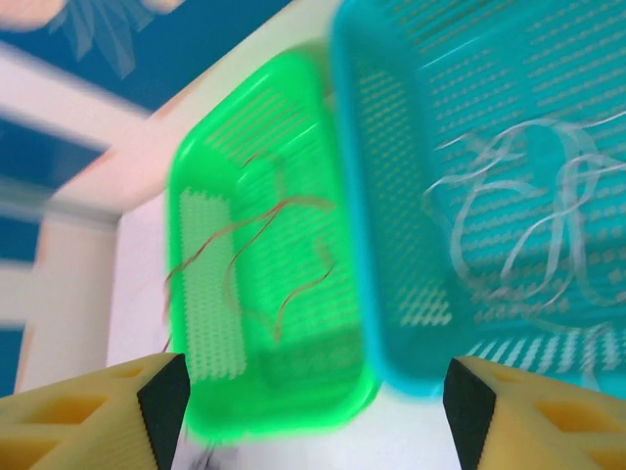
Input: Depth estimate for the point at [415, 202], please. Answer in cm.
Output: 34.4 cm
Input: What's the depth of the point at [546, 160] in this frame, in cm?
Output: 30.9 cm
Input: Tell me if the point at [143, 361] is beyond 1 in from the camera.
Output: yes
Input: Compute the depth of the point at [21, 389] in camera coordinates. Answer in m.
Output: 0.669 m
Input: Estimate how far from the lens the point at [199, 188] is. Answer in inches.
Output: 20.8 in
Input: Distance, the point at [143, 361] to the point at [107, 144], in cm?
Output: 60.3 cm
